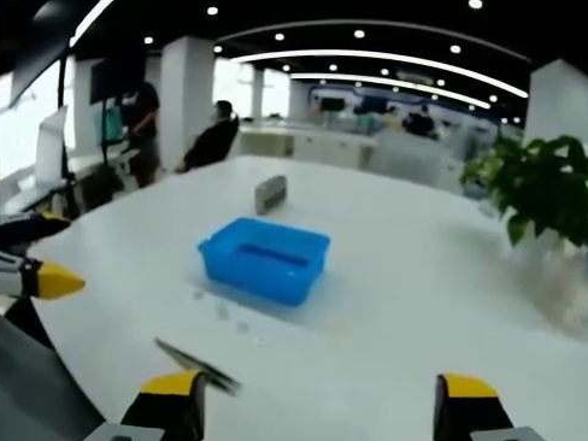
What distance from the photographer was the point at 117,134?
1.426 m

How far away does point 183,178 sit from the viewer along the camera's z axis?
35.53 inches

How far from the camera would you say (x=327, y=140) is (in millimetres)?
2692

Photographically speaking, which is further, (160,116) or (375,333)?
(160,116)

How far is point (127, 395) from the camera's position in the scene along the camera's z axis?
0.177m

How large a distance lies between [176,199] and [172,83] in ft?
11.710

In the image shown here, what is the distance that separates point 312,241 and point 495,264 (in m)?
0.423

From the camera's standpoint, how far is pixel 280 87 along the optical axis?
5.329 meters

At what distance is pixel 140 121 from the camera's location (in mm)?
1958

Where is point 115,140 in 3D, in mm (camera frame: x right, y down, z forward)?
(-1278, -606, 1432)

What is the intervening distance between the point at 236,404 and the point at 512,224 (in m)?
0.571

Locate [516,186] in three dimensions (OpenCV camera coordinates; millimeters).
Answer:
(454, -89, 379)

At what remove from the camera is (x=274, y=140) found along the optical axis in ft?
12.185

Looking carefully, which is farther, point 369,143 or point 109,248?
point 369,143

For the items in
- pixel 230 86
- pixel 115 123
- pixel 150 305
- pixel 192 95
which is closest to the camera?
pixel 150 305

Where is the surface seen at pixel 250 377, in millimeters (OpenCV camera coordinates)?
(-49, 159, 224)

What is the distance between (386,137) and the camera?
155.3 centimetres

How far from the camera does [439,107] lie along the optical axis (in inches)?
164.36

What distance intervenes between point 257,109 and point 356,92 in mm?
2182

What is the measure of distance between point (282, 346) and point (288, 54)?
5210 mm

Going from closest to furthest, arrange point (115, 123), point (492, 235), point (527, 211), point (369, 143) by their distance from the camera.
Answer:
point (527, 211) → point (492, 235) → point (115, 123) → point (369, 143)

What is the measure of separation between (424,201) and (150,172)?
2.468m

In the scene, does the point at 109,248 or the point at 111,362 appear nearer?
the point at 111,362
